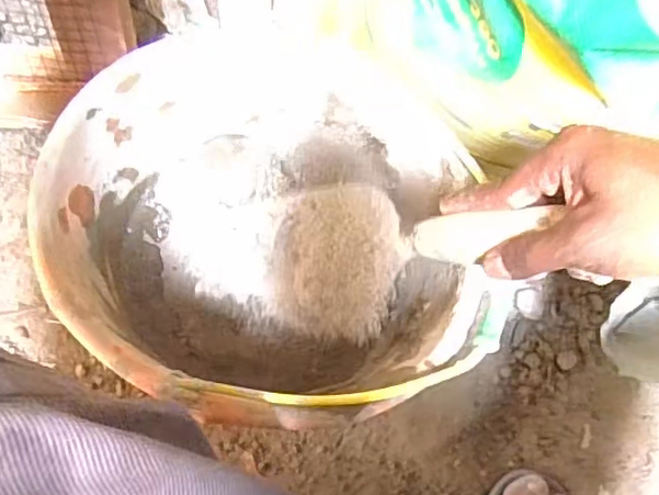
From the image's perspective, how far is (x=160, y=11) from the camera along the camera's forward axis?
0.684m

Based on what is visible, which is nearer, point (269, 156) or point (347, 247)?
point (347, 247)

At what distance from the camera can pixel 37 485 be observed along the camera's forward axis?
0.725 feet

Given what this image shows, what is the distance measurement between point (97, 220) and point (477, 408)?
399 mm

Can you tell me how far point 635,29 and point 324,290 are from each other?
0.242 meters

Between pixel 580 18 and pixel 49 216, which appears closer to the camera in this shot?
pixel 580 18

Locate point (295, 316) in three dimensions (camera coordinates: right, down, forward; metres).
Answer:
(-0.025, 0.050, 0.469)

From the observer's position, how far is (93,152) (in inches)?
19.26

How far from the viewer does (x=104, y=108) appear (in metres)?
0.476

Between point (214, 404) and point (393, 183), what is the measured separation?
24.4cm

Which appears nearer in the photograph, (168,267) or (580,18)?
(580,18)

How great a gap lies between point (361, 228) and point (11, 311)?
36.7cm

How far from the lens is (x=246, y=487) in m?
0.314

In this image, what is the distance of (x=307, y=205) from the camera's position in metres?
0.474

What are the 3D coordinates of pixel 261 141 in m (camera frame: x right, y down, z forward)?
(-0.061, -0.094, 0.585)

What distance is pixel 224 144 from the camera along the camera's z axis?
1.907 ft

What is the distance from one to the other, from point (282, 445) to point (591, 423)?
308 millimetres

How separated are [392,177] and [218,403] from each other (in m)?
0.243

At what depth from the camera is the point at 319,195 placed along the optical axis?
475 mm

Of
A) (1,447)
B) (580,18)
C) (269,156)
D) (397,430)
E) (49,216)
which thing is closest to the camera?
(1,447)

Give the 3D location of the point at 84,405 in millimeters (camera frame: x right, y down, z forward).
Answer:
(-100, 65, 261)

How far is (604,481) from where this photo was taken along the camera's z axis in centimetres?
64.8

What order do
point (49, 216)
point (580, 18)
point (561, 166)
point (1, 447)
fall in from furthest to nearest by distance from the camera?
point (49, 216)
point (561, 166)
point (580, 18)
point (1, 447)
